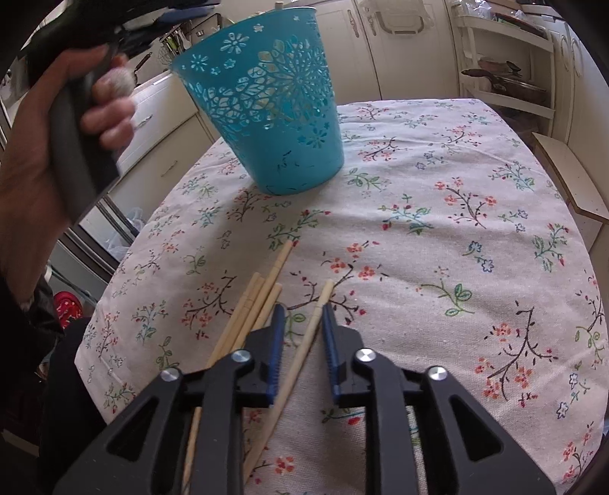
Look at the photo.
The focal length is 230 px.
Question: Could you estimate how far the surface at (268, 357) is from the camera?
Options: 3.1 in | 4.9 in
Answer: 3.1 in

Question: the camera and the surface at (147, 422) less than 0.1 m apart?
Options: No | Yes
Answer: Yes

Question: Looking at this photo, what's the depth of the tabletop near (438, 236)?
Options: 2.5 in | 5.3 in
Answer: 5.3 in

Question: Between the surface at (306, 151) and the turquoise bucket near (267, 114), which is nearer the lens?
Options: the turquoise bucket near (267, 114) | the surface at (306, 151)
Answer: the turquoise bucket near (267, 114)

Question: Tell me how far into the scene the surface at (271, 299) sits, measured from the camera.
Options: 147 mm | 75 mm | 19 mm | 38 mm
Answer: 147 mm

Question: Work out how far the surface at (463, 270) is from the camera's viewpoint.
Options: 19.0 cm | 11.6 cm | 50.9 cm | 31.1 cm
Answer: 11.6 cm

